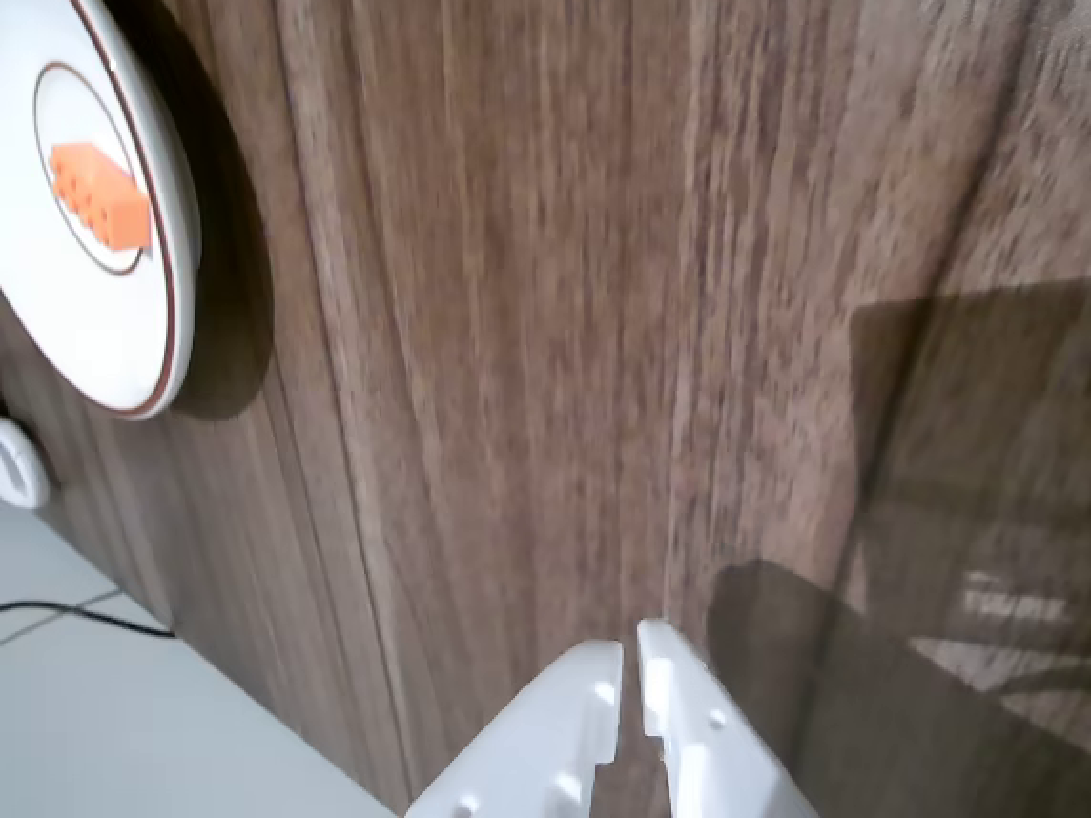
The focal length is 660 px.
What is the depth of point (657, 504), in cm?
14.4
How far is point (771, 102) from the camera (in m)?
0.102
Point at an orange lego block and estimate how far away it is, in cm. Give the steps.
Location: (100, 193)
Opposite edges: (79, 217), (125, 174)
Span in pixels = sqrt((125 - 79)^2 + (217 - 174)^2) = 63 px
Physical span ≈ 2.0 cm
Distance from the camera = focal length * physical span / span in pixels = 660 * 2.0 / 63 = 21.0 cm
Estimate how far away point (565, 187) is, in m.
0.130
